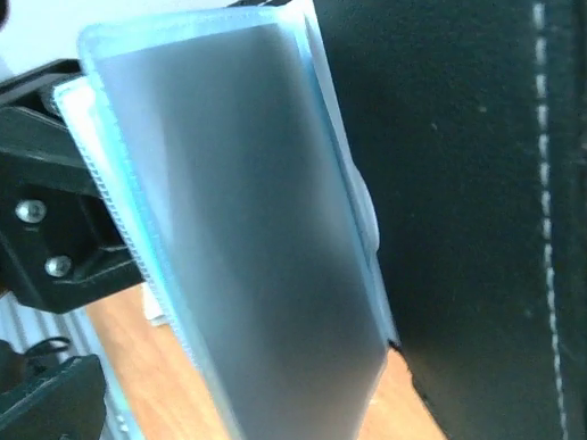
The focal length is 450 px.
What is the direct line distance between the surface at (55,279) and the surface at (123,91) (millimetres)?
100 millimetres
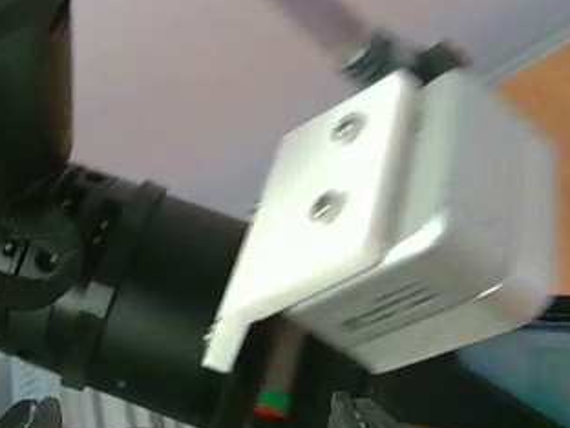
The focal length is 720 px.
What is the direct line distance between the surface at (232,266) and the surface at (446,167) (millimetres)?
76 millimetres
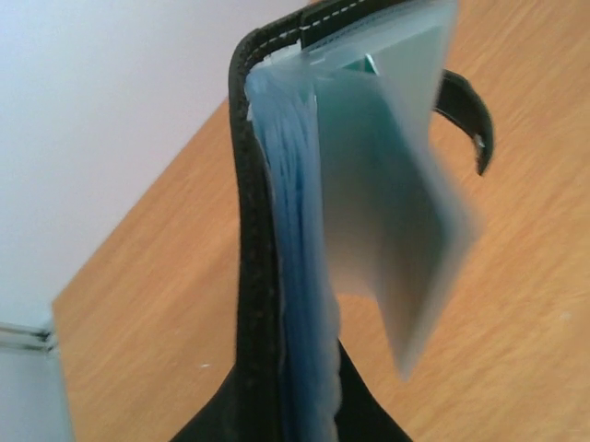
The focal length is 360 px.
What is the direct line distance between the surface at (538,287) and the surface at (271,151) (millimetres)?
268 millimetres
